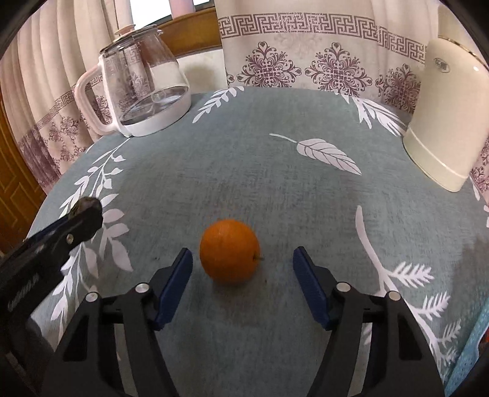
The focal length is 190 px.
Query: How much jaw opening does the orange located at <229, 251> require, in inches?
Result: Approximately 1.4 in.
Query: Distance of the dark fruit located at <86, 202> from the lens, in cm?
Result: Approximately 11.0 cm.
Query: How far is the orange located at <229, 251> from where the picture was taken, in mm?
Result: Approximately 98 mm.
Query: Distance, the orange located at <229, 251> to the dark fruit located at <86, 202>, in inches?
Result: Approximately 4.7 in.
